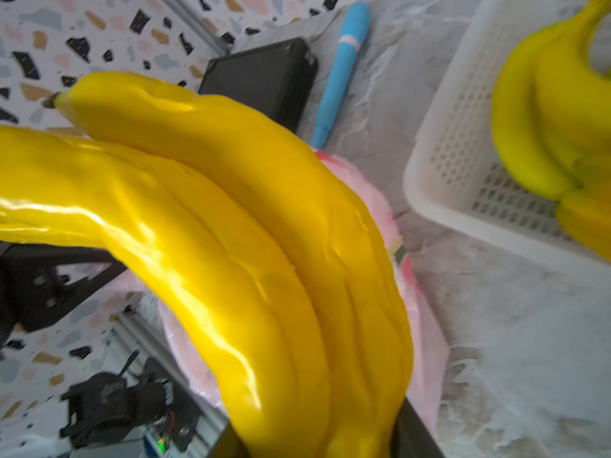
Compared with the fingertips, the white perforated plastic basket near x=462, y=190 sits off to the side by 15.1 centimetres to the right.
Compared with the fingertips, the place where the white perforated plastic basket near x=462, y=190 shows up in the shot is higher.
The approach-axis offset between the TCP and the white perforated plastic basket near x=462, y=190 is 22.8 centimetres.
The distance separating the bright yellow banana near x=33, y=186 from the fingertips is 9.4 centimetres.
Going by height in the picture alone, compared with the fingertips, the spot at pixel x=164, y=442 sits lower.
